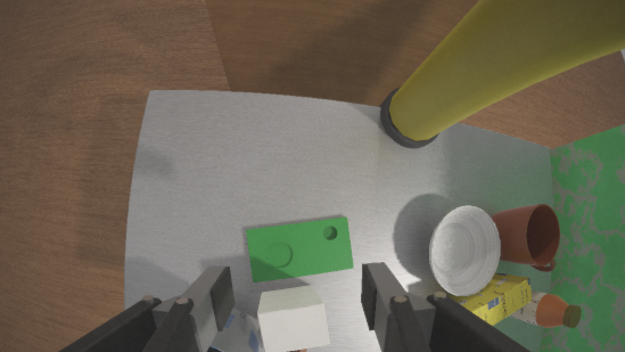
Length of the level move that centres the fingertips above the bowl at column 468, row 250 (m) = 0.232
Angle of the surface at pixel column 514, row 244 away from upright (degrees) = 1
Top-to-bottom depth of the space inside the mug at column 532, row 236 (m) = 0.085
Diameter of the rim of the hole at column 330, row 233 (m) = 0.018
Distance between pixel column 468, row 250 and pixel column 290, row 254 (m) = 0.255
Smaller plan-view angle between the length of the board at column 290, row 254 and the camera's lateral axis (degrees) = 8
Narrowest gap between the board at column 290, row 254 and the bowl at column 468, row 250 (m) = 0.095
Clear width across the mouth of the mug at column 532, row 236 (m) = 0.081
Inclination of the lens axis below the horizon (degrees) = 77
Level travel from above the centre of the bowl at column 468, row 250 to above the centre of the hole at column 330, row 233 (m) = 0.178
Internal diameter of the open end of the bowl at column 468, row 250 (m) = 0.114
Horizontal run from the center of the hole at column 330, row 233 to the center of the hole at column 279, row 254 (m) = 0.067
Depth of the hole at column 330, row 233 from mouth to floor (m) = 0.007
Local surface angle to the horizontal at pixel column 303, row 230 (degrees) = 0
